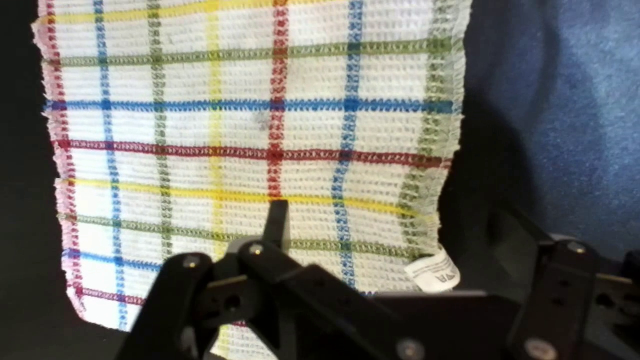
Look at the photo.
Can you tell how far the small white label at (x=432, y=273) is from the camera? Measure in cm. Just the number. 19.8
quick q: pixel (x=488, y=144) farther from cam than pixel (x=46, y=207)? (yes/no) no
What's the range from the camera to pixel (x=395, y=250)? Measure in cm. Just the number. 20.4
